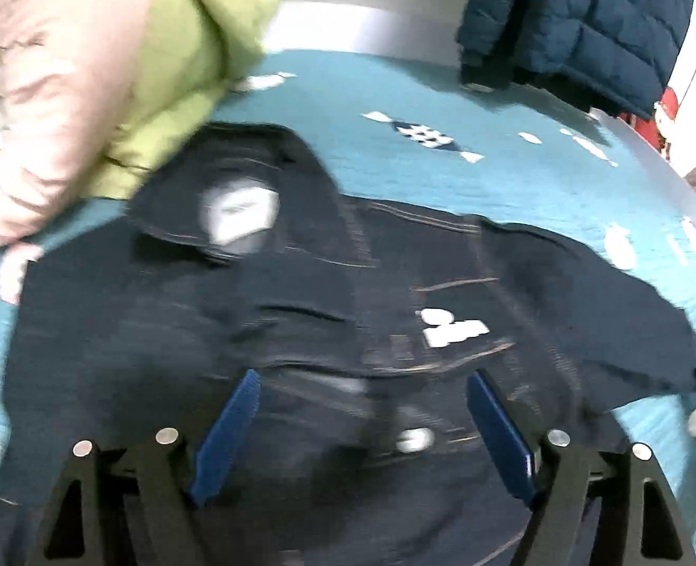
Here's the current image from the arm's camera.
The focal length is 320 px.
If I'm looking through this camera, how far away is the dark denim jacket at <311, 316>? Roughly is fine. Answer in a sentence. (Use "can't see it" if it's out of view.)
The range from the camera to the dark denim jacket at <311, 316> is 187 mm.
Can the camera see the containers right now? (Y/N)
N
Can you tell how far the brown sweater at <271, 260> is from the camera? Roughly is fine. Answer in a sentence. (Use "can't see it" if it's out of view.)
can't see it
